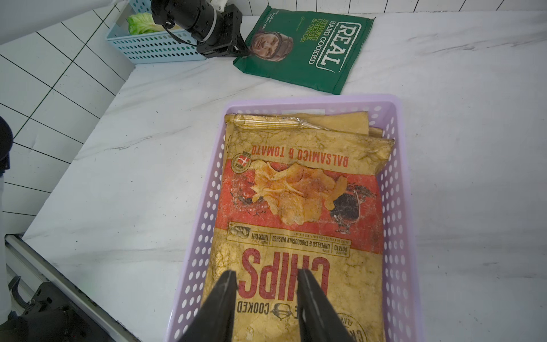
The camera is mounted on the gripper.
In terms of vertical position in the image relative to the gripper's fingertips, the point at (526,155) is further up.
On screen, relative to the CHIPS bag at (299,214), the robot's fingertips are lower.
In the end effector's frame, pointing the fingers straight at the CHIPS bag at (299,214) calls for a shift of 2 inches right and 3 inches down.
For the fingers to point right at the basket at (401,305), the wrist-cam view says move down.
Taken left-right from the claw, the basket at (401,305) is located 5 inches right.
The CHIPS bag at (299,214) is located 6 inches from the end effector's fingertips.
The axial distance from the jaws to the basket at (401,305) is 2 inches.
